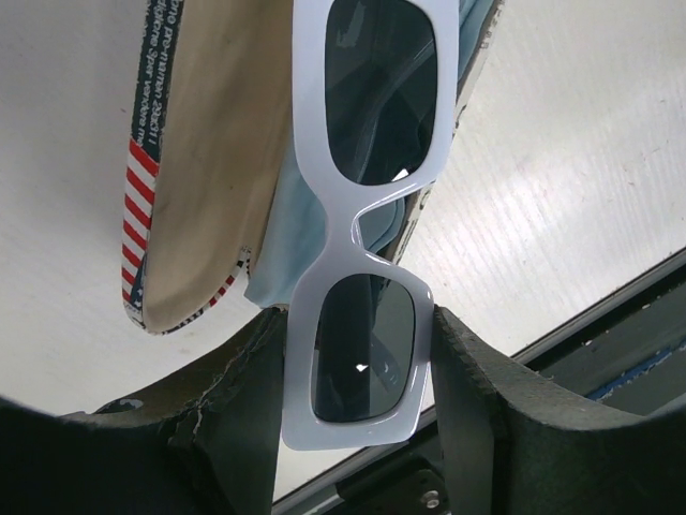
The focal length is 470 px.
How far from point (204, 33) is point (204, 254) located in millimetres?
81

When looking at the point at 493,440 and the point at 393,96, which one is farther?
the point at 393,96

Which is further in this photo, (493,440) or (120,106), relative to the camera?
(120,106)

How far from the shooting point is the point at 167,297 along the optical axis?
175 millimetres

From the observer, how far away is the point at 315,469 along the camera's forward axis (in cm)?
31.4

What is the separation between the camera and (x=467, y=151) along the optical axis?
0.683ft

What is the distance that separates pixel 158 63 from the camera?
0.390 feet

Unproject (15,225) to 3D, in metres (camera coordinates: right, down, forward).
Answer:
(-0.127, -0.012, 0.186)

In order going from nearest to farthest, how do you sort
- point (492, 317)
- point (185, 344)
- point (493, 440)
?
point (493, 440), point (185, 344), point (492, 317)

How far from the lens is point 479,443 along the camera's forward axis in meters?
0.08

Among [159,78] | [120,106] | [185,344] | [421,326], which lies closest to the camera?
[159,78]

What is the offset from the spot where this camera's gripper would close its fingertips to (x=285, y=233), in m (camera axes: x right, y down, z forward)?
(-0.029, -0.030, 0.037)

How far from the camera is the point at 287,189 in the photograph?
0.18 meters

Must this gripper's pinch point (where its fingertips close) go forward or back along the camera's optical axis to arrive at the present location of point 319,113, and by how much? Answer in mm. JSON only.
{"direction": "back", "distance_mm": 26}

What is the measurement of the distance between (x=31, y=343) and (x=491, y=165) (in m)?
0.23

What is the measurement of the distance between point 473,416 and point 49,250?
0.18m

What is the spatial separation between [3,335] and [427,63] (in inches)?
8.32

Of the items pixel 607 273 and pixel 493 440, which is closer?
pixel 493 440

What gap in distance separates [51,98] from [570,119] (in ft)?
0.69

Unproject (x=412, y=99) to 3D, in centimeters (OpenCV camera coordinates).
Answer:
(1.9, -4.3, 12.6)

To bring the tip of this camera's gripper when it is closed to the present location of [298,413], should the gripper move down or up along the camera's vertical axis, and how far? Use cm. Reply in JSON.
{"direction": "down", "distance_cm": 2.6}

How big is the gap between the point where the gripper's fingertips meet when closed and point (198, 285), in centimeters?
7.8

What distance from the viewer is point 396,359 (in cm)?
14.2

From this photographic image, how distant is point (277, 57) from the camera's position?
0.557 feet

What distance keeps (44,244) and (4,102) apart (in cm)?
5.6

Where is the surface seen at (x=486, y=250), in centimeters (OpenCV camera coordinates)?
(7.5, -0.4, 24.1)

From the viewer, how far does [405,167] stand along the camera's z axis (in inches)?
5.12
